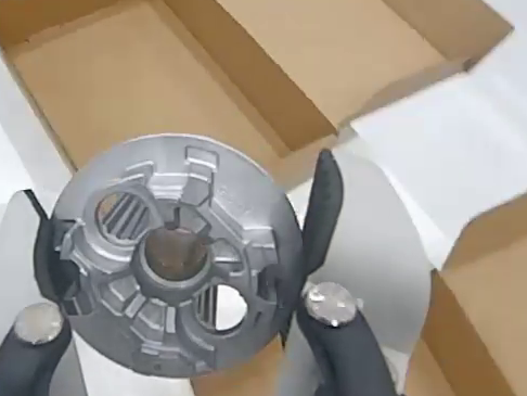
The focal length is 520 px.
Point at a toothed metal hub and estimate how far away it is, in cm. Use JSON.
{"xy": [179, 238], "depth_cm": 11.0}
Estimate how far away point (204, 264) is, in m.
0.111
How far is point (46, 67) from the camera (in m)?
0.554
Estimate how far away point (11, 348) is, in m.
0.083
